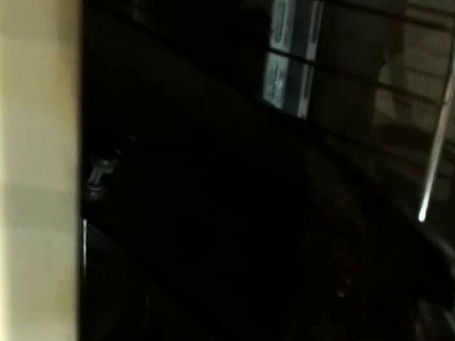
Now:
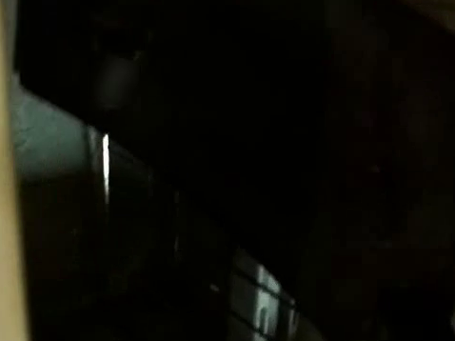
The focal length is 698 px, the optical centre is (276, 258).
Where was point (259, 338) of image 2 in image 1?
out of view
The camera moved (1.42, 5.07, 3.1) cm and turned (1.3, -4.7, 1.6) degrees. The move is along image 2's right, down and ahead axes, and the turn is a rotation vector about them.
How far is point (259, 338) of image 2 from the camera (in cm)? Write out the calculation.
Same point in image 1: out of view, so can't triangulate
Estimated depth ≈ 30.1 cm
